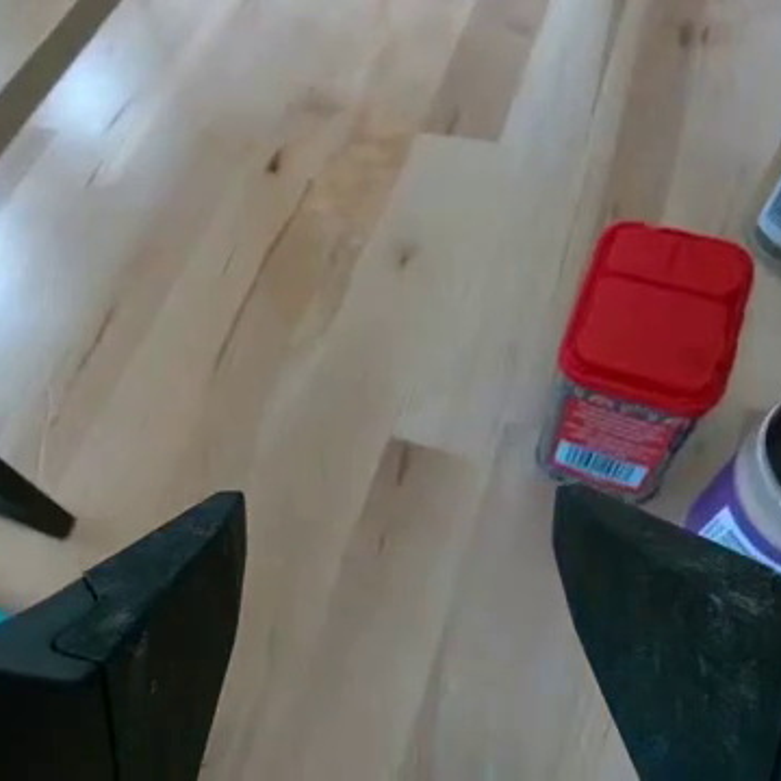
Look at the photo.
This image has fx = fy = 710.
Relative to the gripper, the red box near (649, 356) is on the right.
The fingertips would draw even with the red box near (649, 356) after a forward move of 10.1 cm.
